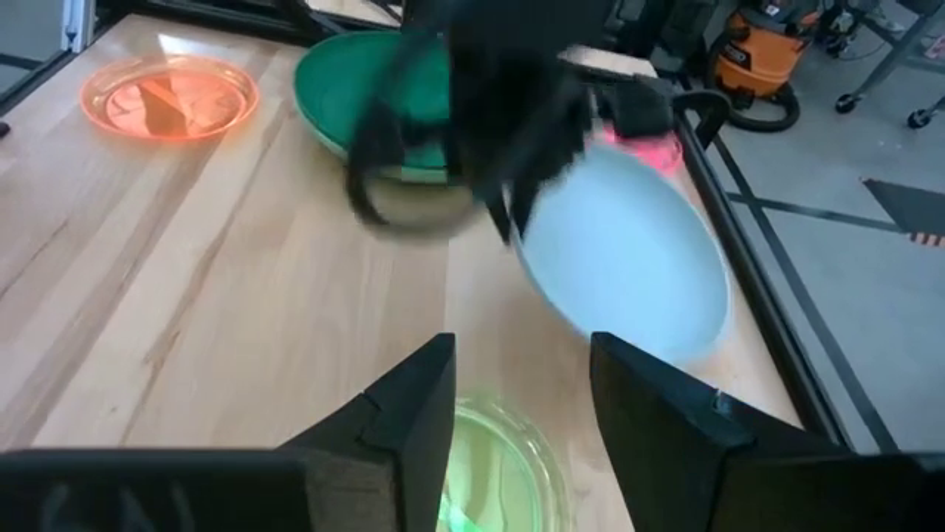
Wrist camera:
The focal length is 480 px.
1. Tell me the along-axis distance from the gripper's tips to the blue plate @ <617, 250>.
273 millimeters
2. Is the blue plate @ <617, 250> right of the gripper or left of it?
right
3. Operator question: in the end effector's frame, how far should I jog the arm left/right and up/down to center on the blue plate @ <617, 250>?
right by 104 millimeters / down by 66 millimeters
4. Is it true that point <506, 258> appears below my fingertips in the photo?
no
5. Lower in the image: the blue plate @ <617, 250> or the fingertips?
the fingertips
